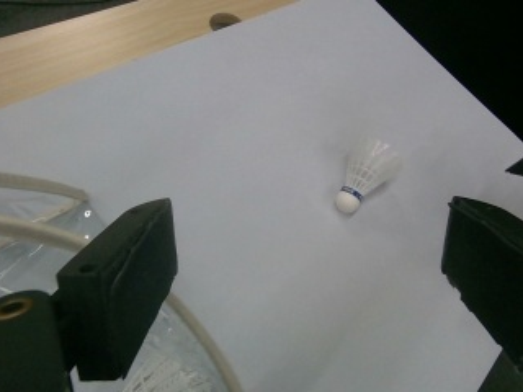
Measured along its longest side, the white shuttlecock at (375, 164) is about 8.0 centimetres.
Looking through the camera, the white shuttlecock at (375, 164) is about 37.2 centimetres away.
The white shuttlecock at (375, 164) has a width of 4.0 centimetres.
